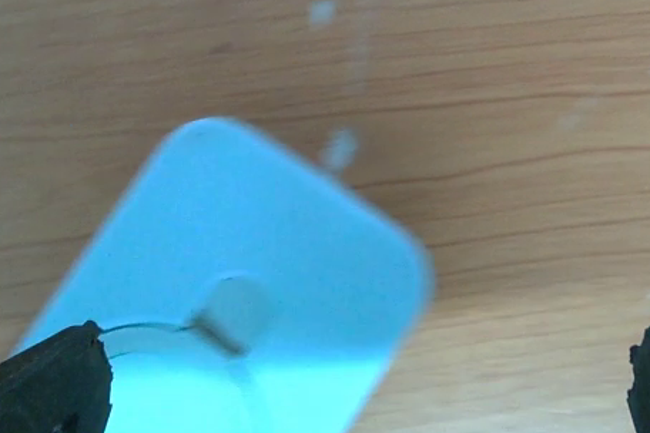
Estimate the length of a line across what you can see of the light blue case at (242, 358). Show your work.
Actual span ≈ 7.6 cm
Edges: (86, 250), (345, 429)
Apparent span = √((345 − 86)² + (429 − 250)²) = 315 px
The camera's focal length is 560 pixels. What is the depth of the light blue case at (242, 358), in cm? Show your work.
Distance = focal length × actual span ÷ apparent span = 560 × 7.6 ÷ 315 = 13.5 cm
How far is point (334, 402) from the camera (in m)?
0.133
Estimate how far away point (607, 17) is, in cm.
15.5
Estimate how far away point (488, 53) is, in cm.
15.3
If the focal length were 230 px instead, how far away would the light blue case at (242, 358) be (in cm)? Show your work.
Distance = focal length × actual span ÷ apparent span = 230 × 7.6 ÷ 315 = 5.5 cm
